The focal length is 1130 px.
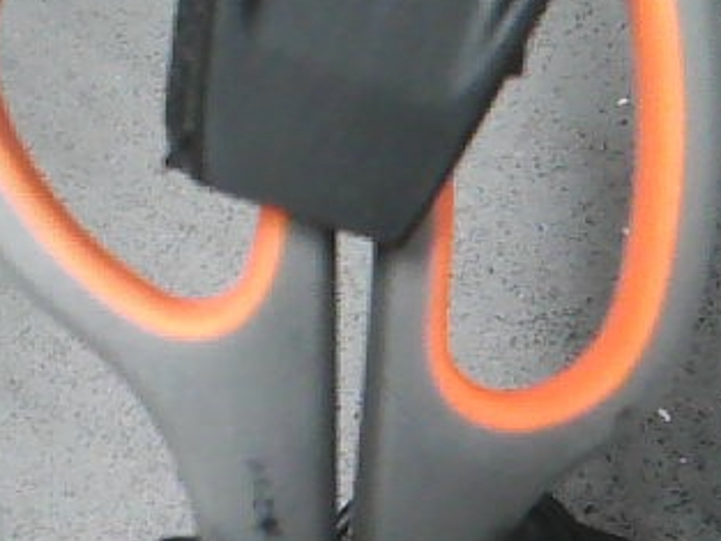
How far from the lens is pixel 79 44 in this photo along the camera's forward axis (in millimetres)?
612

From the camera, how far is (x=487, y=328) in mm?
416

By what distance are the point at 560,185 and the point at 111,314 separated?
0.34 m

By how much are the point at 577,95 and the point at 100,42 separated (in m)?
0.28

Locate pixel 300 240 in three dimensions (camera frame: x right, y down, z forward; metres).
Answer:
(-0.005, -0.003, 0.097)

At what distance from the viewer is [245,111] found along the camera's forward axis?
0.302 ft

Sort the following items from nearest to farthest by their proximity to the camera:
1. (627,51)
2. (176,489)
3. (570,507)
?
(570,507) → (627,51) → (176,489)

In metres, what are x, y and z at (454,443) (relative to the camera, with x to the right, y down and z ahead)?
(0.008, 0.015, 0.101)

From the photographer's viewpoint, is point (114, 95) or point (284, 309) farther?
point (114, 95)

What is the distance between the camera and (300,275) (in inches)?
3.81

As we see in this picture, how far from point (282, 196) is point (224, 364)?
0.050ft

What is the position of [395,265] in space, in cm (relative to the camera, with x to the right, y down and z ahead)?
(0.3, 0.0, 9.8)

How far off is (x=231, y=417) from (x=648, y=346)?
0.122 ft

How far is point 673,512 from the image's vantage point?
1.165 ft

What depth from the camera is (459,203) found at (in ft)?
1.45

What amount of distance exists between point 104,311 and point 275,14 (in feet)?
0.10

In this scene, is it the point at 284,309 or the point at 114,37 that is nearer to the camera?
the point at 284,309

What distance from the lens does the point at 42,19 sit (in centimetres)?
63.8

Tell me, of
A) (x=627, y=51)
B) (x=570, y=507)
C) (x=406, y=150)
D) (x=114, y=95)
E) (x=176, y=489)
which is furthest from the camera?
(x=114, y=95)

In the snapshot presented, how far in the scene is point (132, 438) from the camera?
0.49 metres

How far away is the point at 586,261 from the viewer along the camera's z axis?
40.5 cm

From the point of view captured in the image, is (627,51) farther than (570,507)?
Yes

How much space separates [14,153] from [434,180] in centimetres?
3.5
